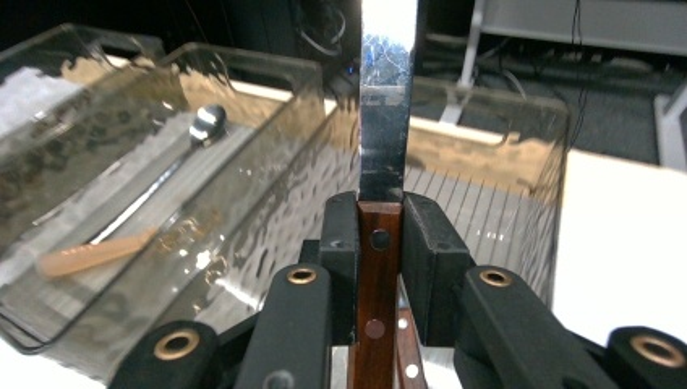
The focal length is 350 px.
Q1. i need the depth for the spot at pixel <663, 34>
Answer in a sentence.
A1. Relative to the camera, the spot at pixel <663, 34> sits at a depth of 48.4 inches.

Q2. Pick the farther one: the knife at <381, 201> or the spot at pixel <425, 146>. Answer in a sentence.
A2. Ranking the knife at <381, 201> and the spot at pixel <425, 146> by depth, the farther comes out as the spot at pixel <425, 146>.

Q3. How much farther from the viewer is the spot at pixel <297, 235> than the spot at pixel <136, 300>? Answer in a sentence.
A3. From the camera, the spot at pixel <297, 235> is more distant than the spot at pixel <136, 300> by 2.8 inches.

